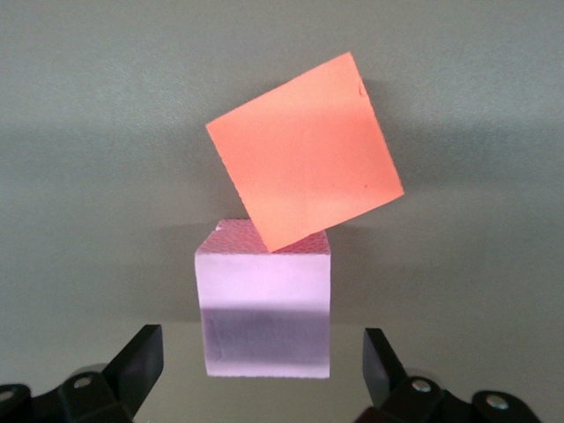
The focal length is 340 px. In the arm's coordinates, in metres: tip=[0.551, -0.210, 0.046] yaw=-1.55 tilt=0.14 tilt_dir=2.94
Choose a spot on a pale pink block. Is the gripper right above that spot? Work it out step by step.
Pale pink block: at (265, 300)
Where the gripper would land: (263, 344)
Gap right in the picture ≈ 0.003 m
Gap up in the picture ≈ 0.027 m
Picture right, in the arm's axes = (cos(yaw), sin(yaw)) = (cos(-1.55), sin(-1.55)) = (0.021, -1.000)
Picture up, in the arm's axes = (-sin(yaw), cos(yaw)) = (1.000, 0.021)
Move = gap right × picture right + gap up × picture up = 0.003 × (0.021, -1.000) + 0.027 × (1.000, 0.021) = (0.027, -0.002) m
Target = tip + move = (0.551, -0.210) + (0.027, -0.002) = (0.578, -0.212) m
Distance to move = √(0.027² + (-0.002)²) = 0.027 m
Lined up (within 0.02 m)? 0.027 ≥ 0.02, so no
